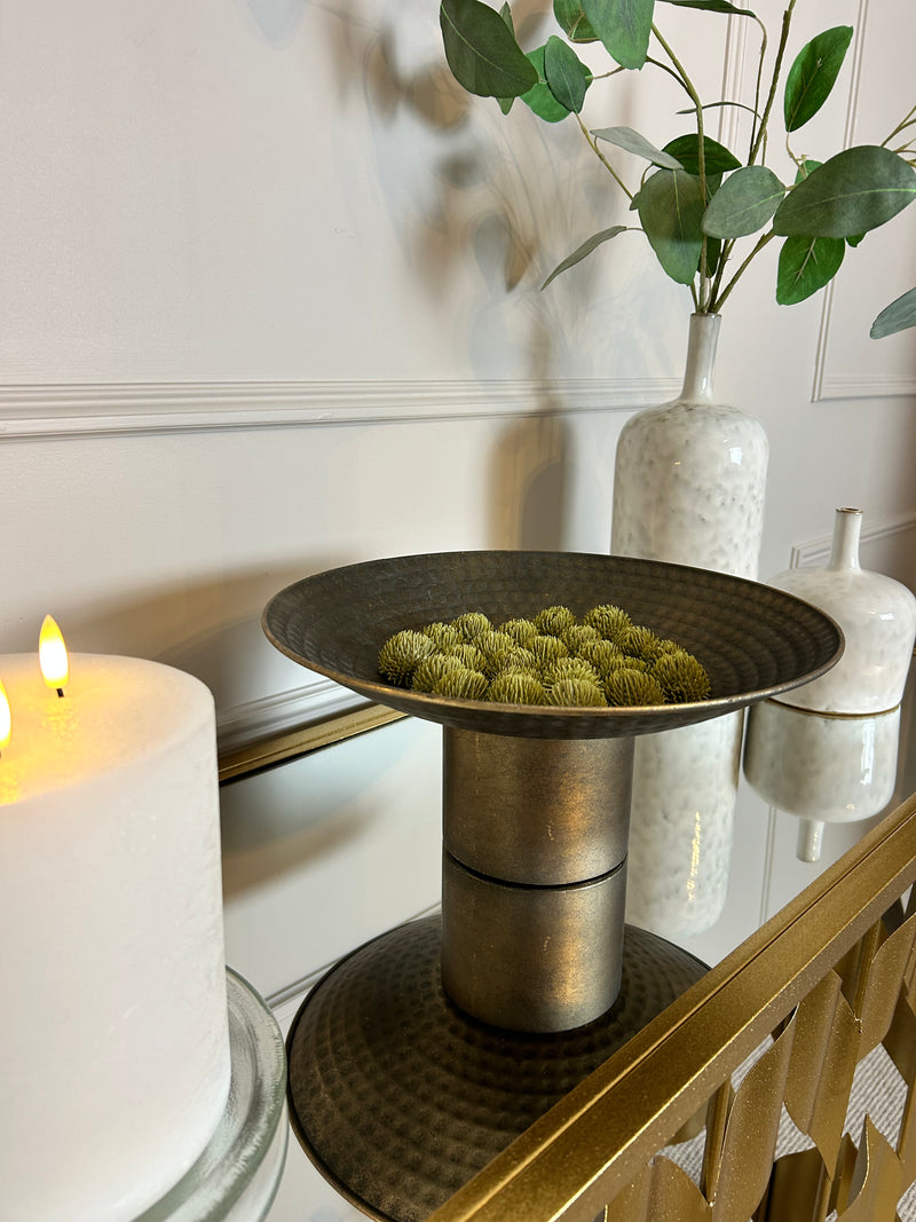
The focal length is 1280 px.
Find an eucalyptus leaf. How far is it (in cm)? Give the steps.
Position in the image: (673, 221)
Endpoints: (664, 170), (682, 284)
Apparent size = sqrt((682 - 664)^2 + (284 - 170)^2) = 115 px
Physical size: about 7.6 cm
Depth = focal length * physical size / apparent size = 1280 * 7.6 / 115 = 84.6 cm
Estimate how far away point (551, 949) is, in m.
0.657
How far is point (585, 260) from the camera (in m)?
1.005
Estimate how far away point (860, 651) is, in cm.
96.1
